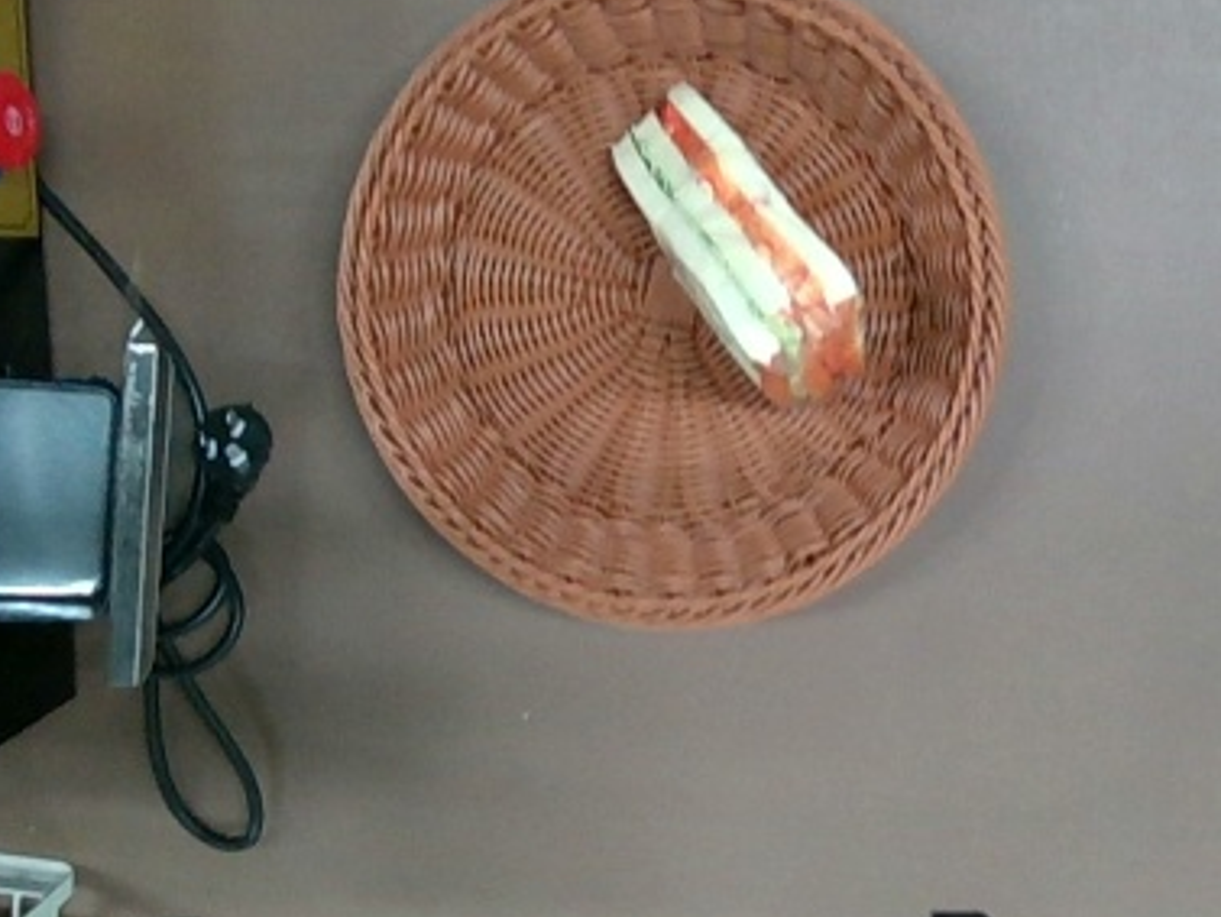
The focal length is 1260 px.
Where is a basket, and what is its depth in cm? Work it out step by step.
Position in the image: (477, 448)
Endpoints: (345, 346), (1003, 236)
Apparent span = sqrt((1003 - 345)^2 + (346 - 236)^2) = 667 px
Real span ≈ 29.0 cm
Depth = focal length * real span / apparent span = 1260 * 29.0 / 667 = 54.8 cm
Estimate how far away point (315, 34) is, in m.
0.582
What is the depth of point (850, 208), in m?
0.571
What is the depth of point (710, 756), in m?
0.623
